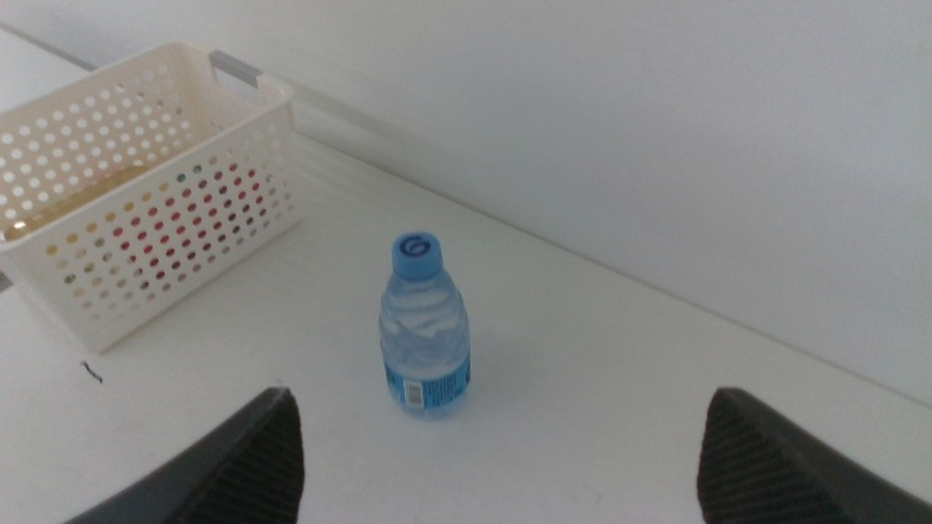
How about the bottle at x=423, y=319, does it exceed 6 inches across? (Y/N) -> N
